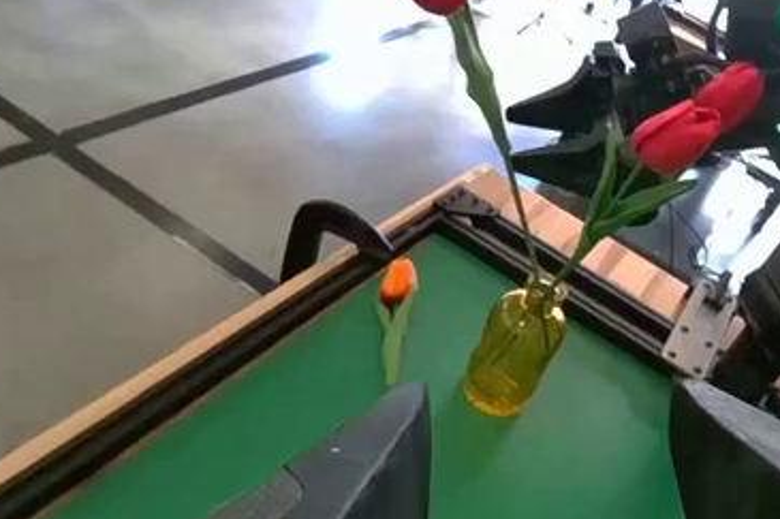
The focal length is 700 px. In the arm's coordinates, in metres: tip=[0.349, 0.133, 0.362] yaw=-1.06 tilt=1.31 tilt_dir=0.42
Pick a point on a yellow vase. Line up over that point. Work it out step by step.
Yellow vase: at (526, 323)
Where the gripper would land: below the picture
Gap right in the picture ≈ 0.100 m
Gap up in the picture ≈ 0.335 m
Picture right, in the arm's axes = (cos(yaw), sin(yaw)) = (cos(-1.06), sin(-1.06)) = (0.489, -0.872)
Picture up, in the arm's axes = (-sin(yaw), cos(yaw)) = (0.872, 0.489)
Move = gap right · picture right + gap up · picture up = 0.100 · (0.489, -0.872) + 0.335 · (0.872, 0.489) = (0.341, 0.077) m
New position = tip + move = (0.349, 0.133) + (0.341, 0.077) = (0.690, 0.210) m
Length of the move = √(0.341² + 0.077²) = 0.350 m
Lined up already (within 0.02 m)? 0.350 ≥ 0.02, so no
